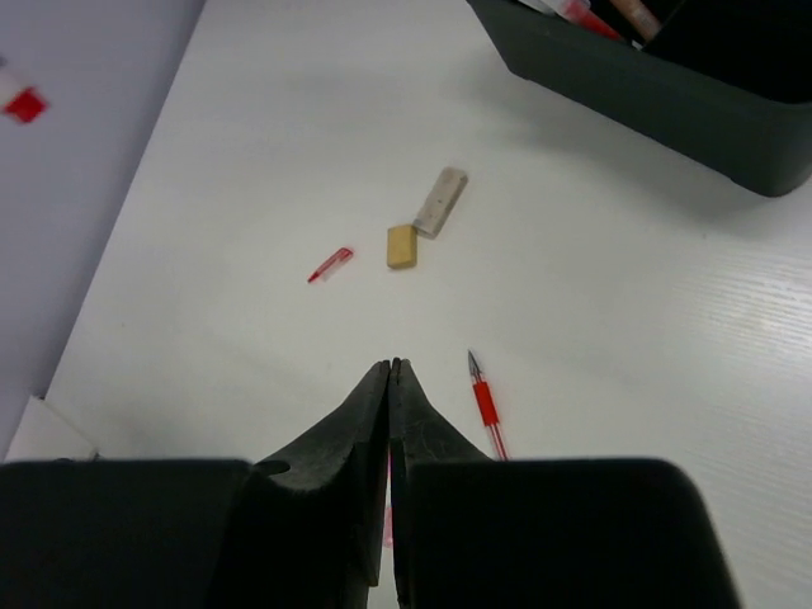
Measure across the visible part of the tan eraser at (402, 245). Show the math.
Physical size ~ 3.6 cm
Edges: (402, 225), (402, 268)
Size in the image = 268 - 225 = 43 px
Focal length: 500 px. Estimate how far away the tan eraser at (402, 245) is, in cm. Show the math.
Depth = focal length * physical size / size in the image = 500 * 3.6 / 43 = 41.9 cm
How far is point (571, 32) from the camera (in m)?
0.274
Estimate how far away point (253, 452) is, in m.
0.438
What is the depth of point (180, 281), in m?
0.551
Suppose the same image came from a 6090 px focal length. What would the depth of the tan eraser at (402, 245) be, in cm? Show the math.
Depth = focal length * physical size / size in the image = 6090 * 3.6 / 43 = 509.9 cm
